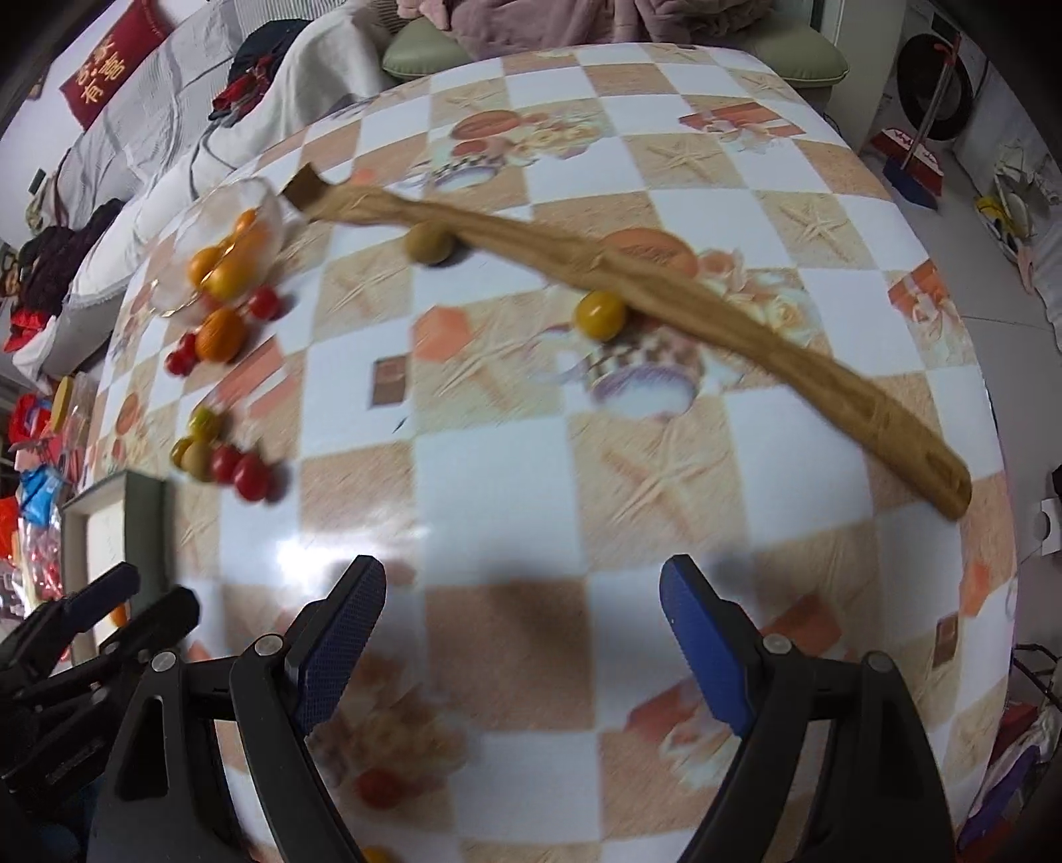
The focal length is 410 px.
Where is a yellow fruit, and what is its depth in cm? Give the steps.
Position in the image: (599, 315)
Opposite edges: (581, 298), (619, 333)
Span in the image = sqrt((619 - 581)^2 + (333 - 298)^2) = 52 px
Physical span ≈ 2.1 cm
Depth = focal length * physical span / span in the image = 410 * 2.1 / 52 = 16.6 cm
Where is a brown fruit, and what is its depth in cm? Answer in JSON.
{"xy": [428, 241], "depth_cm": 18.0}
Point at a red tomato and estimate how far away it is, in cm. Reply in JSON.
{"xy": [378, 786], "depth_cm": 13.7}
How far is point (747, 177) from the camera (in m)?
0.177
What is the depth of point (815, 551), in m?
0.130
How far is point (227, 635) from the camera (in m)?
0.170
